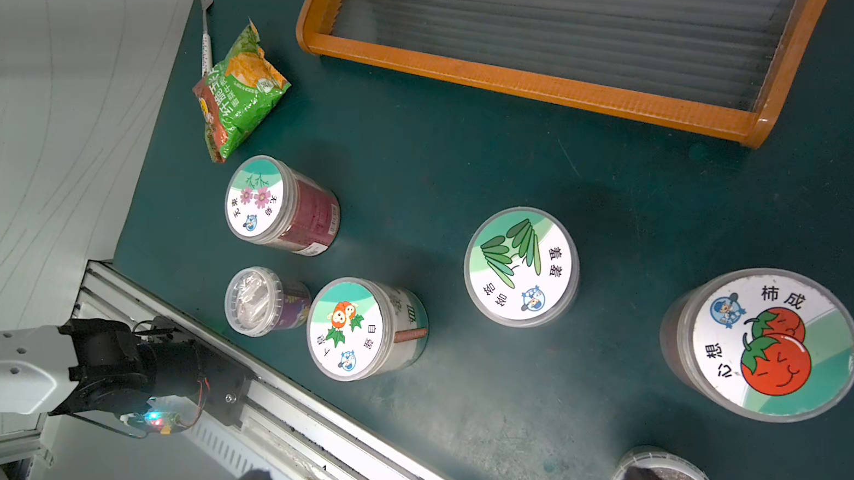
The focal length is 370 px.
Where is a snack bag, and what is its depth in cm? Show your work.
Position in the image: (241, 90)
Endpoints: (210, 72), (263, 118)
Span in pixels = √((263 − 210)² + (118 − 72)²) = 70 px
Actual span ≈ 9.7 cm
Depth = focal length × actual span ÷ span in pixels = 370 × 9.7 ÷ 70 = 51.3 cm
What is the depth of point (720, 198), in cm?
30.6
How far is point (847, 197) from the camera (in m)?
0.276
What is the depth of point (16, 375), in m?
0.300
